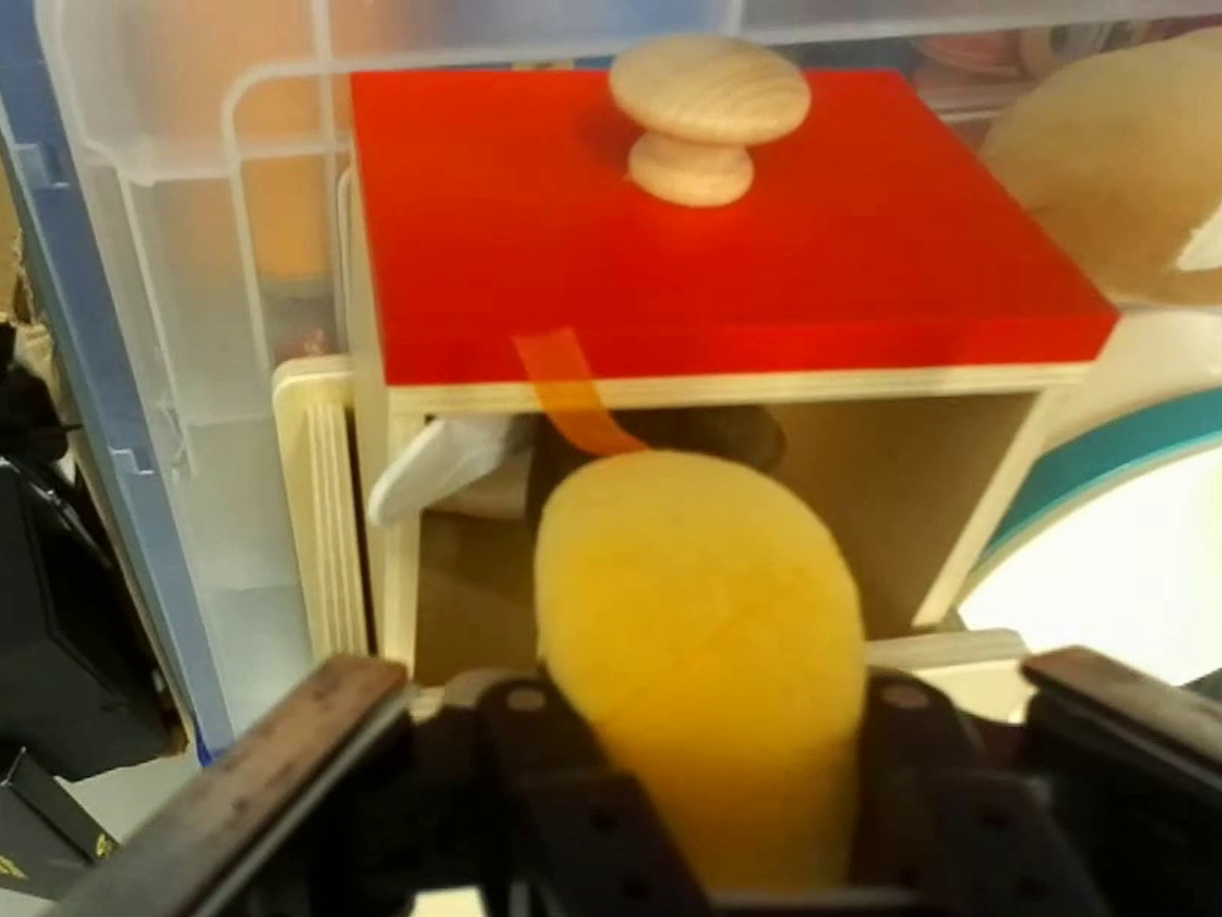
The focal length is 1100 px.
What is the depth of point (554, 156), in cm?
19.7
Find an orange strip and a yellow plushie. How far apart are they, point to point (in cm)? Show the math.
Orange strip: pixel (578, 393), depth ≈ 16.6 cm
Yellow plushie: pixel (701, 630), depth ≈ 12.8 cm
Difference in the image plane ≈ 3.4 cm
Depth difference = 16.6 − 12.8 = 3.8 cm
Total distance = √(difference in the image plane² + depth difference²) = √(3.4² + 3.8²) = 5.1 cm
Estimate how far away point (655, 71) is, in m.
0.179
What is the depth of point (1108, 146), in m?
0.217
